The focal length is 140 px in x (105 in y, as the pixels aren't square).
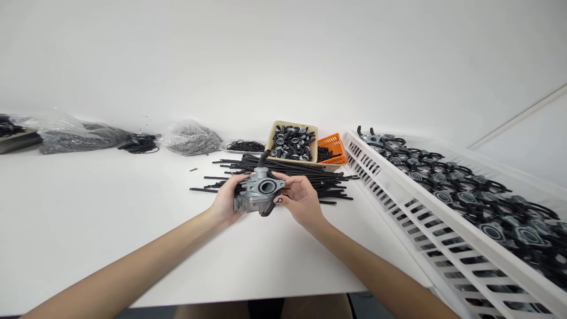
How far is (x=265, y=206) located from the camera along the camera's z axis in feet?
0.702

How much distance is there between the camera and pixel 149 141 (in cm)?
45.1

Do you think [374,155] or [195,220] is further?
[374,155]

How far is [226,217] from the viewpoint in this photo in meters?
0.212

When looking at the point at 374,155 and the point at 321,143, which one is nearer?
the point at 374,155

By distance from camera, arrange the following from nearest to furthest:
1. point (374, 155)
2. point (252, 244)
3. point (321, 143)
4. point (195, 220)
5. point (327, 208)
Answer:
point (195, 220) < point (252, 244) < point (327, 208) < point (374, 155) < point (321, 143)

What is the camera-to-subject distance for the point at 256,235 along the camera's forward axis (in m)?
0.246

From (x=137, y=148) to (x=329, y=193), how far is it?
0.599 meters

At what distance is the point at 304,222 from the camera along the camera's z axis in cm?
22.2

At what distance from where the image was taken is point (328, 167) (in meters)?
0.432

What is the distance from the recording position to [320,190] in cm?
37.6

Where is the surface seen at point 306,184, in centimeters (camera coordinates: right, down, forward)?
(3.6, 6.0, 24.7)

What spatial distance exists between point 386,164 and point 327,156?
0.581 feet

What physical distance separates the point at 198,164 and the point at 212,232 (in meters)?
0.278

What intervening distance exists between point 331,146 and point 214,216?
0.442 metres

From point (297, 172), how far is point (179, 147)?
0.341m

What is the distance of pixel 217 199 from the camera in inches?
8.28

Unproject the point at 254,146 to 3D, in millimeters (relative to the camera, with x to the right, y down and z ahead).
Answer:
(-114, -56, 500)

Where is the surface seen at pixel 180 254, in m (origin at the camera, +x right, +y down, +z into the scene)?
(-0.141, 0.167, 0.185)

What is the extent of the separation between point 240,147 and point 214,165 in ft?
0.403

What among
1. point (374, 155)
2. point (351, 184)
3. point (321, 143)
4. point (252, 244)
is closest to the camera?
point (252, 244)

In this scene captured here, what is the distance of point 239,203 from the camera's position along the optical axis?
227mm
